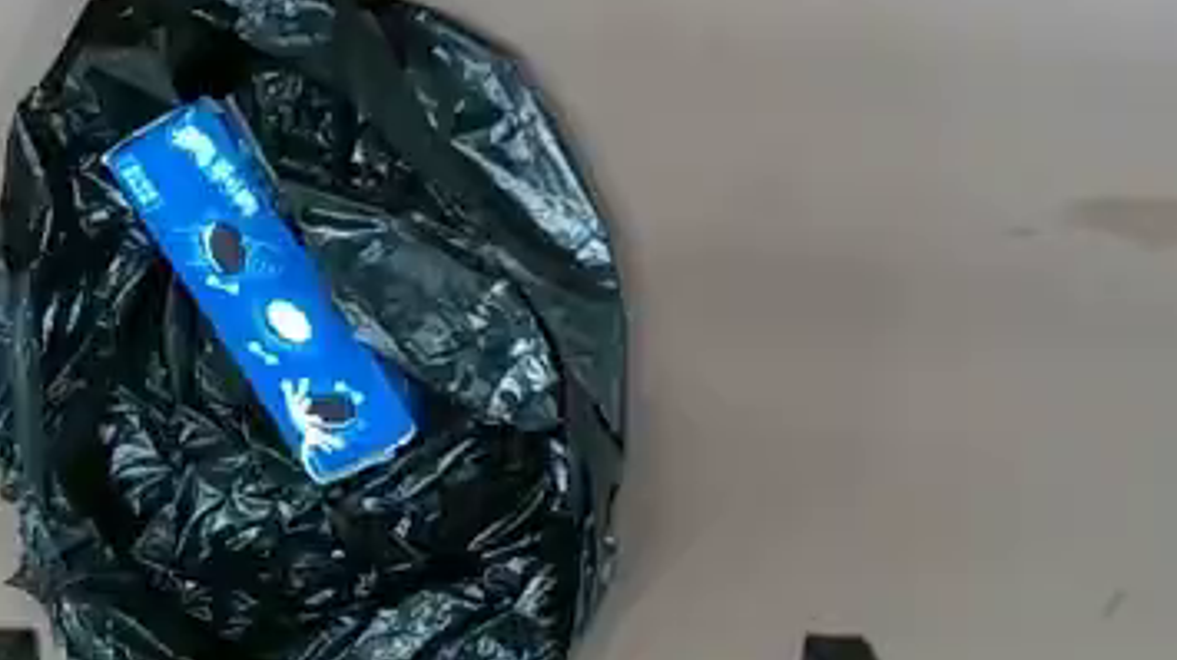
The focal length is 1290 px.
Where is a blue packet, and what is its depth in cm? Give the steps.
Pixel: (193, 177)
Edges: (157, 119), (372, 462)
Size in pixels = sqrt((372 - 157)^2 + (462 - 119)^2) = 405 px
Physical size: about 17.7 cm
Depth = focal length * physical size / size in pixels = 1290 * 17.7 / 405 = 56.4 cm
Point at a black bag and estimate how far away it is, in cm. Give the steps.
Pixel: (363, 635)
Edges: (4, 183), (606, 584)
Size in pixels = sqrt((606 - 4)^2 + (584 - 183)^2) = 723 px
Physical size: about 32.7 cm
Depth = focal length * physical size / size in pixels = 1290 * 32.7 / 723 = 58.3 cm
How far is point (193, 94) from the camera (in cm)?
52.1
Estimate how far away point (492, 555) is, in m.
0.640
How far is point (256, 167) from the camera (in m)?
0.498
